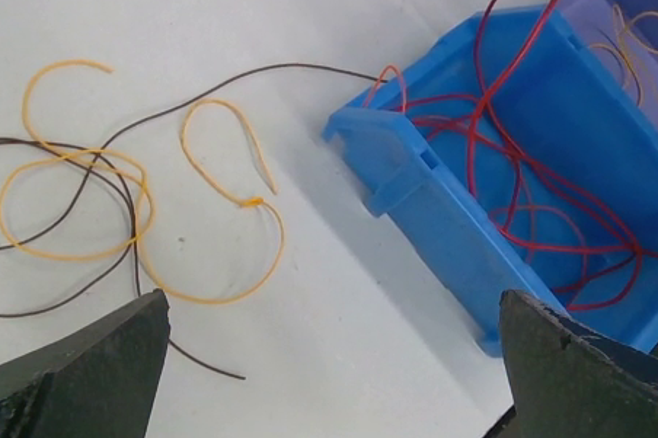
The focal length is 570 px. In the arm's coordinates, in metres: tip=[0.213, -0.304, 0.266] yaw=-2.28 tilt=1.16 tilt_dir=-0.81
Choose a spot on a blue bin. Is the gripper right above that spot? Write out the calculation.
Blue bin: pixel (561, 104)
Going straight down, the gripper lands at: (248, 361)
Error right in the picture ≈ 0.213 m
Error up in the picture ≈ 0.182 m
Picture right, in the arm's axes = (cos(yaw), sin(yaw)) = (cos(-2.28), sin(-2.28)) = (-0.651, -0.759)
Picture up, in the arm's axes = (-sin(yaw), cos(yaw)) = (0.759, -0.651)
Move = error right · picture right + error up · picture up = 0.213 · (-0.651, -0.759) + 0.182 · (0.759, -0.651) = (-0.001, -0.280) m
Goal = tip + move = (0.213, -0.304) + (-0.001, -0.280) = (0.212, -0.584) m
Length of the move = √((-0.001)² + (-0.280)²) = 0.280 m
Lined up (within 0.02 m)? 0.280 ≥ 0.02, so no
